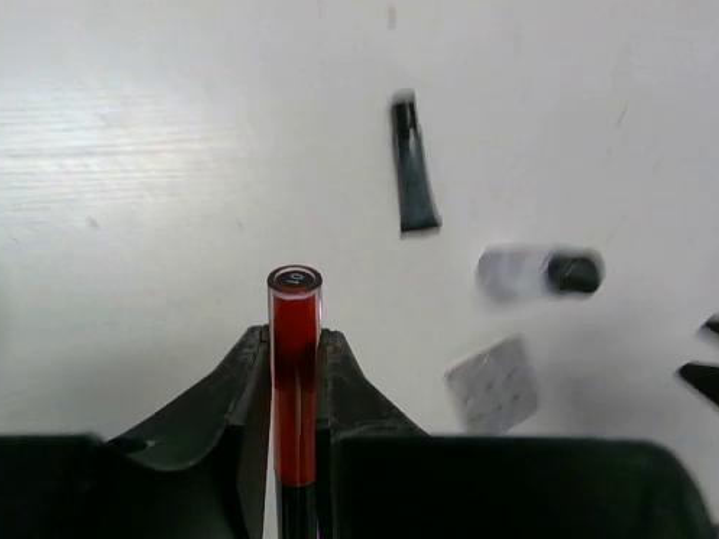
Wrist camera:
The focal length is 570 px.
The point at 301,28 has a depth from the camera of 0.39 meters.
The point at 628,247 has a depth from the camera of 0.54 meters.
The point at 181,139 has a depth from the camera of 0.36 meters.
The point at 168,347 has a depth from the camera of 0.35 meters.
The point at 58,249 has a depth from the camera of 0.33 meters.
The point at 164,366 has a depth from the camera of 0.35 meters.
